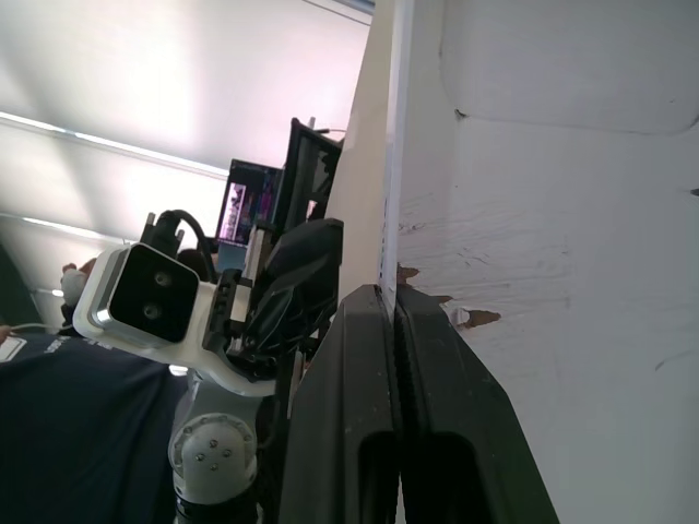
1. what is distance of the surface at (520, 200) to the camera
12.8 cm
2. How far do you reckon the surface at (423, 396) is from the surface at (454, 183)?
8.0 cm
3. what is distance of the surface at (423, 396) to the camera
6.2 cm
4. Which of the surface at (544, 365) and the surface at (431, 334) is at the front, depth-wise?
the surface at (431, 334)
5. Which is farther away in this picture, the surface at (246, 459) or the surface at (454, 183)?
the surface at (246, 459)
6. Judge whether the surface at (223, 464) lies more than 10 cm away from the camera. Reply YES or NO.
YES
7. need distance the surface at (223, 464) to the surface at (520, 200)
24.8 cm
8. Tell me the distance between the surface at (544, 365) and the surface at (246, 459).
22.4 cm
